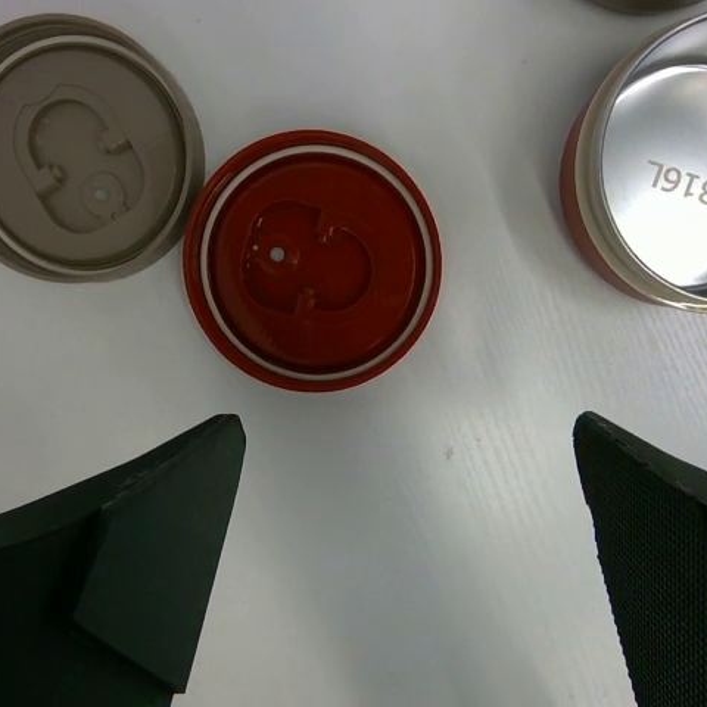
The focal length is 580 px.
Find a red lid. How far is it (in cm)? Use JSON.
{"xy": [311, 258], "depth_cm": 27.2}
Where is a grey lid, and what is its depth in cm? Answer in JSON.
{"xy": [72, 158], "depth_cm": 26.8}
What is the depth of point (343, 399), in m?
0.28
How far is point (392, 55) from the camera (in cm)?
26.1
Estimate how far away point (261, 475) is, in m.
0.29
